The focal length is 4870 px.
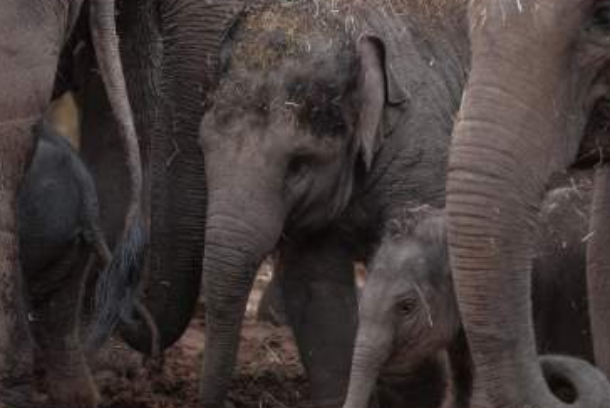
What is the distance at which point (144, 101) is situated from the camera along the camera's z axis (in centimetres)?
1811

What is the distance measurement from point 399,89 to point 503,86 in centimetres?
479

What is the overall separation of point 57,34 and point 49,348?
6.34 feet

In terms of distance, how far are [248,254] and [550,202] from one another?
3.11 ft

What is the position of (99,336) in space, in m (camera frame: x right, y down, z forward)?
(-0.69, 0.44, 16.29)

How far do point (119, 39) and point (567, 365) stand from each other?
669 cm

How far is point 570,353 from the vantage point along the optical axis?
49.2 feet

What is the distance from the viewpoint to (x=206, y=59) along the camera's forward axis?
16270mm

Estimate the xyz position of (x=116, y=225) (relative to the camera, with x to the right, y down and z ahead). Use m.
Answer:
(-0.77, 0.09, 19.79)

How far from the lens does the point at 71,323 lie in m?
16.7

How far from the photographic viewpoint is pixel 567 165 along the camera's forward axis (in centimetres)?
1104

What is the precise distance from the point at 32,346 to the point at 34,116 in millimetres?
774

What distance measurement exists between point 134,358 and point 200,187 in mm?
1584

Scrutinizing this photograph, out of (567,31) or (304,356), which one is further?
(304,356)

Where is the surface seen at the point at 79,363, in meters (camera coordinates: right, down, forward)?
(-0.76, 0.53, 16.37)

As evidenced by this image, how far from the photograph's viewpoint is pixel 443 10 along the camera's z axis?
16.0 meters

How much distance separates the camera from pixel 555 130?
35.5 ft

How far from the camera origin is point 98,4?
51.5ft

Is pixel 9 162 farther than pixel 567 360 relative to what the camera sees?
Yes

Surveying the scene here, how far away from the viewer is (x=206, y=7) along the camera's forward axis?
16.3 meters

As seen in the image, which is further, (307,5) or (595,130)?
(307,5)
